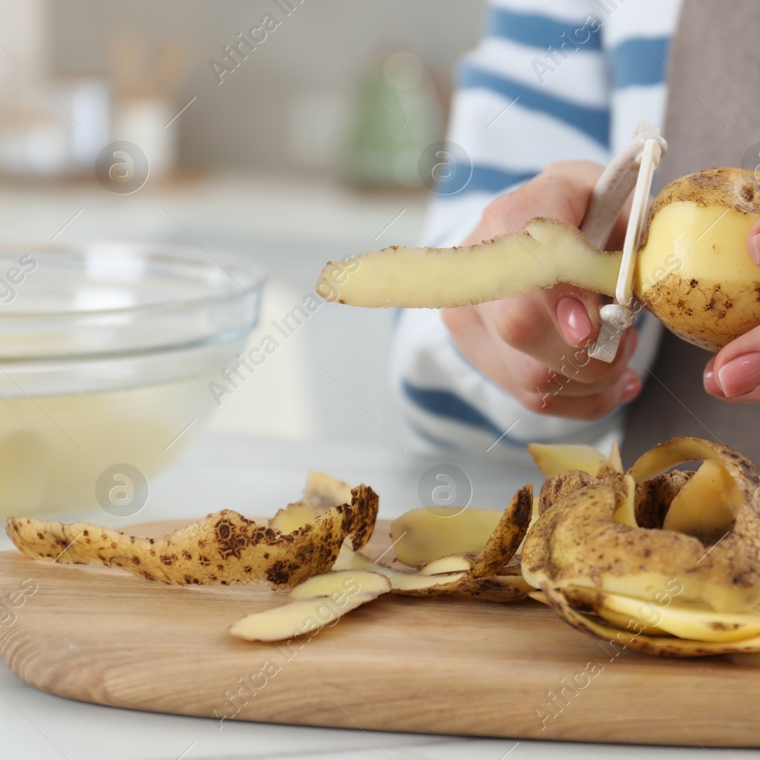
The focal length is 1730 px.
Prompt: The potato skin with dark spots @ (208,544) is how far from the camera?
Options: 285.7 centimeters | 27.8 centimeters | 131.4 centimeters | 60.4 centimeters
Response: 60.4 centimeters

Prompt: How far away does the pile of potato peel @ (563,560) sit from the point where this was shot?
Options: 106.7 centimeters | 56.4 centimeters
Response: 56.4 centimeters

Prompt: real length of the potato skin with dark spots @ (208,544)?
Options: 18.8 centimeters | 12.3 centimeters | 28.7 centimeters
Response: 12.3 centimeters

